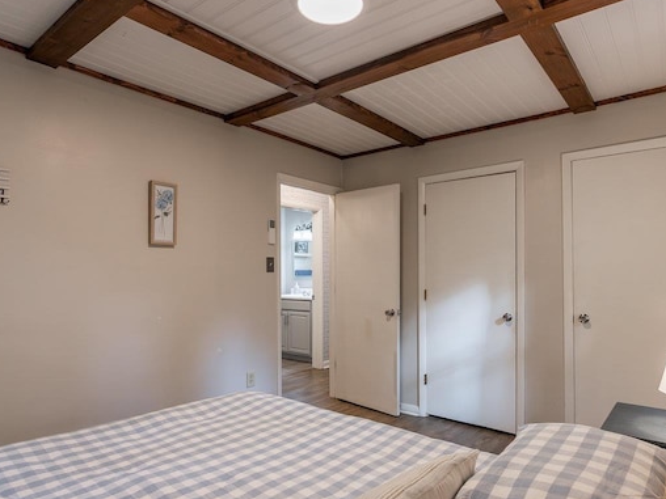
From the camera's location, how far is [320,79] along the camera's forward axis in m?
2.62

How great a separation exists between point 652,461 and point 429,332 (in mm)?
2559

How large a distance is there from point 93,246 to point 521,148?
3.01 metres

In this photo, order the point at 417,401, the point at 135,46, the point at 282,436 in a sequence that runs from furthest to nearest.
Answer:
the point at 417,401, the point at 135,46, the point at 282,436

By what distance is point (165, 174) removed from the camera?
2880 millimetres

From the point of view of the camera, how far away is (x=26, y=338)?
7.31 feet

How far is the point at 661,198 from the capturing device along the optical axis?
268 centimetres

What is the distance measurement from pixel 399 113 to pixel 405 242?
3.92 feet

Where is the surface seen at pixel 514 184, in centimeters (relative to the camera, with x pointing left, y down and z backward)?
(-139, -49, -326)

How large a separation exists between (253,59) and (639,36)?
1903 millimetres

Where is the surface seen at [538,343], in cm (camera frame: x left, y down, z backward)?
(-151, 70, -308)

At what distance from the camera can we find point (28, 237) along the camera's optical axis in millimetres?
2266

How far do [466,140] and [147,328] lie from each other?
2794 millimetres

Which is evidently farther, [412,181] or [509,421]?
[412,181]

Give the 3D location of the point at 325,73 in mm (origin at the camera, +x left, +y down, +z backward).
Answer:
(40, -1017, -2543)

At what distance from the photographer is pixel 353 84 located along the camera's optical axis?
2.51 m

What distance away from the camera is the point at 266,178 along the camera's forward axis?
354 cm

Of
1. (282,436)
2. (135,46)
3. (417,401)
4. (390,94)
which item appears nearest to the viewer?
(282,436)

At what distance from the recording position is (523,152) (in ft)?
10.6

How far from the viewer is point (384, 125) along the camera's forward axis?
329 centimetres

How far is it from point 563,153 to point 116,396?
3.38m

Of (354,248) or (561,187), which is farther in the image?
(354,248)

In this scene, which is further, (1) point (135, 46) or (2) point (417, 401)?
(2) point (417, 401)
